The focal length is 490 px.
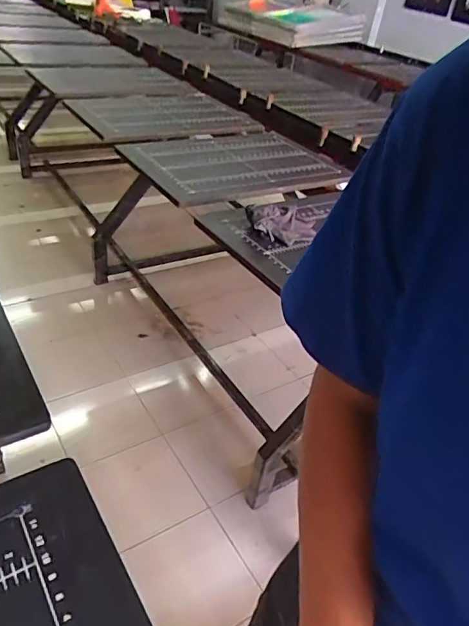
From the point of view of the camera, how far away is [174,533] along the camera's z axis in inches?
57.21

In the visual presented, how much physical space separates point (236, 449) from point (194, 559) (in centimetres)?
41.2

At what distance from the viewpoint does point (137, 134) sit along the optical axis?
1.617 meters

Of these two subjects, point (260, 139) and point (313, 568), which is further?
point (260, 139)

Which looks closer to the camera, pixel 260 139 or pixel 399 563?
pixel 399 563

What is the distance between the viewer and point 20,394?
636 mm

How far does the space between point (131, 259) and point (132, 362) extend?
2.494ft

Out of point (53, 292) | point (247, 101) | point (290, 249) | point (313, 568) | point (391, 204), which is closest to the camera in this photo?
point (391, 204)

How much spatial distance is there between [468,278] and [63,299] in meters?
2.438

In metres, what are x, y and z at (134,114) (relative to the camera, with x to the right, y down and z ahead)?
(-0.369, -0.731, 1.787)

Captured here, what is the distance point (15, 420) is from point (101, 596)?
9.68 inches

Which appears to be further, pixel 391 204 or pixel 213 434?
pixel 213 434

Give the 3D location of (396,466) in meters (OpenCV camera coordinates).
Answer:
(0.108, 0.102, 0.330)

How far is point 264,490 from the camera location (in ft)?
4.982

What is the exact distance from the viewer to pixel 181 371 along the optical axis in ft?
6.933

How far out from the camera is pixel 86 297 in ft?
8.311

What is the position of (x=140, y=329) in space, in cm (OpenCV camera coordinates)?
(-43.8, 7.5, 226.3)

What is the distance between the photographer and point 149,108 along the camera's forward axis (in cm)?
181.3

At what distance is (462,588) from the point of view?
303 mm

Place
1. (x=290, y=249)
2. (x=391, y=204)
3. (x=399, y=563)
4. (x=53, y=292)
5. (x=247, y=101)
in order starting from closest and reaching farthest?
(x=391, y=204), (x=399, y=563), (x=290, y=249), (x=247, y=101), (x=53, y=292)

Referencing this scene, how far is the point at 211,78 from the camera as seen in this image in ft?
7.559

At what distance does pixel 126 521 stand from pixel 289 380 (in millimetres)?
913

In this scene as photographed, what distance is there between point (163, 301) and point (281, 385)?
2.601 ft
